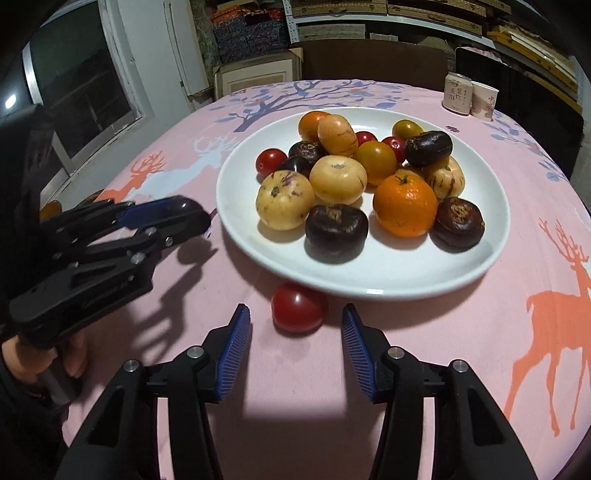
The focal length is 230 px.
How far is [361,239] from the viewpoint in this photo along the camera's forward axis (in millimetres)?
137

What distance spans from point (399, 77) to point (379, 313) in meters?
1.346

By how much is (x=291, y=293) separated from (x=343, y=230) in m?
0.049

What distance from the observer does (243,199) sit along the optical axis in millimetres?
181

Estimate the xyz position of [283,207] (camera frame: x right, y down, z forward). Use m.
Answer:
(-0.009, -0.028, 0.141)

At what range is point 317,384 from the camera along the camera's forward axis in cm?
10.9

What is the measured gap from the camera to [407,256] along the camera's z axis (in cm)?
14.2

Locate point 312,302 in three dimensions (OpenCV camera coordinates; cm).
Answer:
(0.8, 2.7, 11.7)

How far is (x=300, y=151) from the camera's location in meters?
0.196

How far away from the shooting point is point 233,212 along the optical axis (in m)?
0.159

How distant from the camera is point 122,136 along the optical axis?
0.875m

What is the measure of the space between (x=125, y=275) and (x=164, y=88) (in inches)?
61.36

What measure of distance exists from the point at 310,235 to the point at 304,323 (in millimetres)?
55

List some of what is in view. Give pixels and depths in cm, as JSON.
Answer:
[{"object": "dark fruit", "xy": [336, 230], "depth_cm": 13.4}]

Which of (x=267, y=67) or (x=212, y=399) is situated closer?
(x=212, y=399)

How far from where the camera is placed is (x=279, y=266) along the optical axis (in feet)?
0.382

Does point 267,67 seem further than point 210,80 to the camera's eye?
No

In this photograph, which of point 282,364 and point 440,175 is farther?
point 440,175
